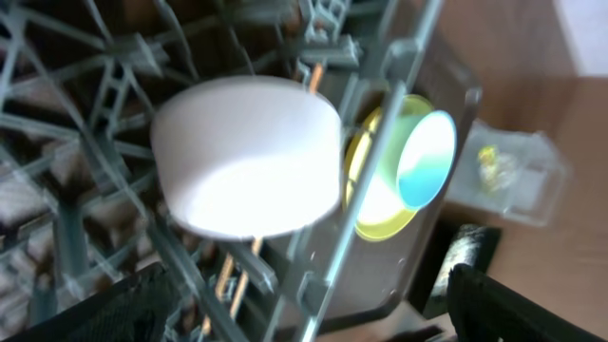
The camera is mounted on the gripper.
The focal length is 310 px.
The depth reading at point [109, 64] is 17.9 centimetres.
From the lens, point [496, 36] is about 49.9 centimetres away.
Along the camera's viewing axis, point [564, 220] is 86.6 centimetres out.
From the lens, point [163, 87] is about 20.6 centimetres away.
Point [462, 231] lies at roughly 62.8 centimetres from the camera.
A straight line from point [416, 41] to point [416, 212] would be 32.7 centimetres long.
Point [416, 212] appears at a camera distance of 49.2 centimetres.
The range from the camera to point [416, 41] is 22.2 centimetres.
